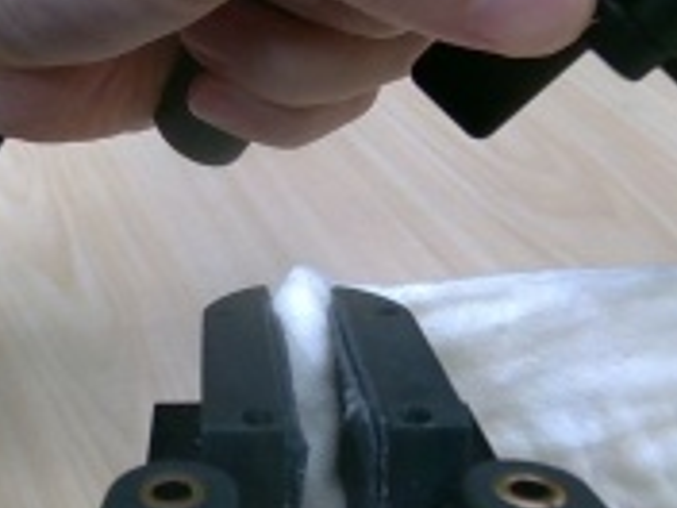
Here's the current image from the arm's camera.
Pick the farther one: the spot at pixel 105,463 or the spot at pixel 217,40.
a) the spot at pixel 105,463
b) the spot at pixel 217,40
=> a) the spot at pixel 105,463
Pick the farther one: the spot at pixel 90,382 or the spot at pixel 494,205.
a) the spot at pixel 494,205
b) the spot at pixel 90,382
=> a) the spot at pixel 494,205
Pick the farther one: the spot at pixel 378,5 or the spot at pixel 625,121.
a) the spot at pixel 378,5
b) the spot at pixel 625,121
=> b) the spot at pixel 625,121
i need the depth for the spot at pixel 82,263
a) 14.6 centimetres
b) 30.8 centimetres
=> b) 30.8 centimetres
Any idea how far the spot at pixel 105,463 is from the spot at pixel 378,5?
a) 33.3 centimetres
b) 17.4 centimetres
=> b) 17.4 centimetres
